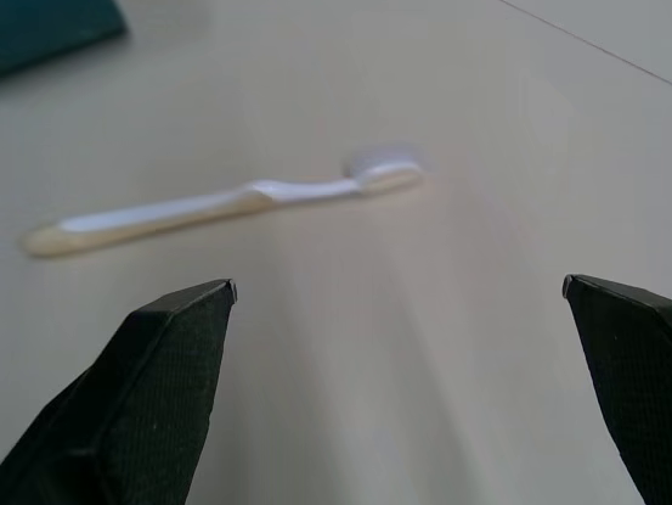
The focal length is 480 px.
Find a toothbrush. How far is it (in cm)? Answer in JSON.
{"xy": [231, 208], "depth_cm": 19.1}
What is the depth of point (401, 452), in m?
0.157
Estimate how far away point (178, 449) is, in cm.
7.2
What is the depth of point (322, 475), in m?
0.149
